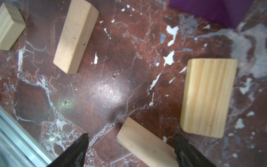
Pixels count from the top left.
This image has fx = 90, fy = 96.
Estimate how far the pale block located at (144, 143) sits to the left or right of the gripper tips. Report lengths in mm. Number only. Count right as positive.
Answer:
16
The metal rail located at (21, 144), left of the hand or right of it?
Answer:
left
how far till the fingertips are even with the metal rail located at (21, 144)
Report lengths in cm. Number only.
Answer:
5.5
